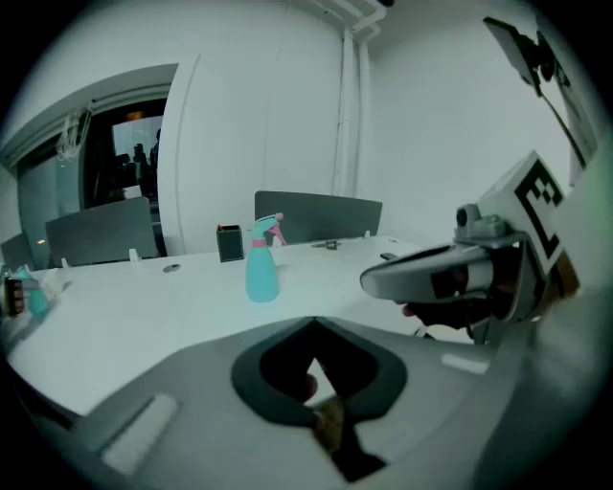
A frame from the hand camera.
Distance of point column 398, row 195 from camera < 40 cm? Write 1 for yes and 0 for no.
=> 0
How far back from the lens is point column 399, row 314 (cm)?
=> The depth is 31.1 cm.
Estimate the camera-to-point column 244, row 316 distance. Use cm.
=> The camera is 27.9 cm from point column 244, row 316.
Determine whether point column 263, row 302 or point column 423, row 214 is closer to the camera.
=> Point column 263, row 302, it seems.
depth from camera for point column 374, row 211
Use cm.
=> About 87.7 cm from the camera.
